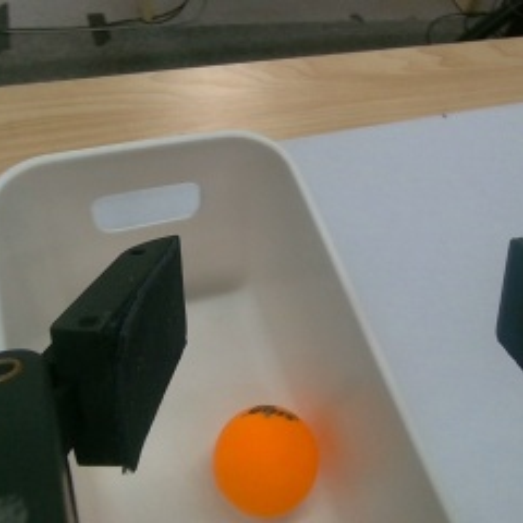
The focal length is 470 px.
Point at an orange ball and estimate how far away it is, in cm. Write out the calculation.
Location: (266, 460)
Edge pixels: (228, 423), (303, 498)
Size in the image = √((303 − 228)² + (498 − 423)²) = 106 px
Real size ≈ 4.2 cm
Depth = focal length × real size ÷ size in the image = 470 × 4.2 ÷ 106 = 18.6 cm
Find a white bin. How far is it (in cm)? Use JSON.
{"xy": [345, 288], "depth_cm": 14.5}
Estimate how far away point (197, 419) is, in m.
0.211
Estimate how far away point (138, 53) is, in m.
1.492
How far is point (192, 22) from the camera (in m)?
1.592
